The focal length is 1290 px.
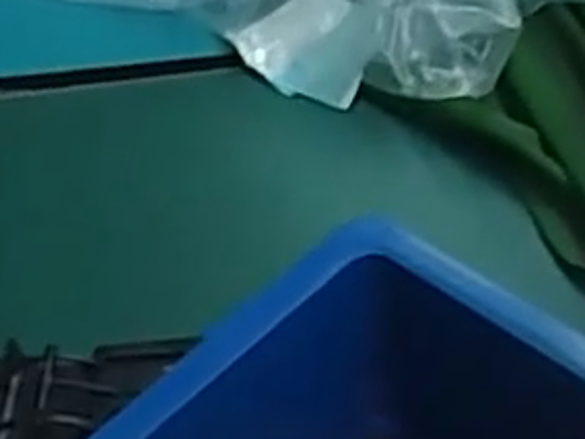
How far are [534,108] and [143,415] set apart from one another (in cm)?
40.1

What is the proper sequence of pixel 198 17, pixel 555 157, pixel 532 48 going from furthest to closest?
pixel 198 17, pixel 532 48, pixel 555 157

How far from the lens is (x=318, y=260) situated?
0.533 meters

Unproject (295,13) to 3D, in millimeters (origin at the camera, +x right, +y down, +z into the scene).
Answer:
(2, -151, 938)

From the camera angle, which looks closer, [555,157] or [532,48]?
[555,157]

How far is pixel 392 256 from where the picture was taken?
53.5cm

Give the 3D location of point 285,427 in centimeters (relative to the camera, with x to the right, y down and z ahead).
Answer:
(-0.2, 8.6, 54.5)

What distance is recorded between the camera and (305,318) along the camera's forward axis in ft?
1.768

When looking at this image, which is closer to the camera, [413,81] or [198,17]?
[413,81]

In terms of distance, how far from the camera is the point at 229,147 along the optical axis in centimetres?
86.7

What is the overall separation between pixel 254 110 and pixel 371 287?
35.0cm

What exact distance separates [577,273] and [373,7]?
10.05 inches

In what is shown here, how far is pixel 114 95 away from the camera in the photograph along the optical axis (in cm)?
89.0

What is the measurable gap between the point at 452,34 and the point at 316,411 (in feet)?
1.161

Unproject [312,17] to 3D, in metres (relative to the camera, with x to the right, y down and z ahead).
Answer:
(0.014, -0.147, 0.932)

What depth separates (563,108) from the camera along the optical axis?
2.605 feet

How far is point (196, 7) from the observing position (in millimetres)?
937

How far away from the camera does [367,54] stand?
2.792 ft

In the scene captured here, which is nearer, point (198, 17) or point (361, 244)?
point (361, 244)

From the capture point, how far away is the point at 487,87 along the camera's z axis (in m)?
0.821

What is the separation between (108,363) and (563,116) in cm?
31.5

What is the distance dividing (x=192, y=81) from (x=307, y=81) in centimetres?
7.9

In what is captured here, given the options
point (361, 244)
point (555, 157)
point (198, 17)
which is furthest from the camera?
point (198, 17)
